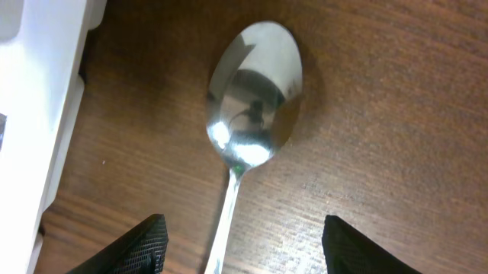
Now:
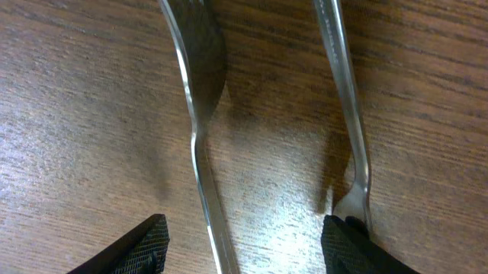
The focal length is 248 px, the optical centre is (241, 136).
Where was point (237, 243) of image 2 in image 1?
out of view
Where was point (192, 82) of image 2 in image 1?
moved
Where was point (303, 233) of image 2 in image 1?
out of view
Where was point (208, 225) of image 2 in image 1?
out of view
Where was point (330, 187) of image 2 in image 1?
out of view
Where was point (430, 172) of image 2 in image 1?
out of view
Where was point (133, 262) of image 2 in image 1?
on the gripper
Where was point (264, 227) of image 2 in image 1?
out of view
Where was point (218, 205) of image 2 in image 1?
out of view
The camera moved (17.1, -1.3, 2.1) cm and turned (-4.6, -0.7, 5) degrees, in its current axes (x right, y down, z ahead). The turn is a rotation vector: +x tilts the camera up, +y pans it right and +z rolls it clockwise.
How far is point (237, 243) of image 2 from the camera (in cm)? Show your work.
Match in image 1: out of view, so can't triangulate
Depth ≈ 11.3 cm
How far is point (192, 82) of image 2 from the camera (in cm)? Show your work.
Match in image 1: it moved, so can't triangulate
Depth ≈ 8.5 cm
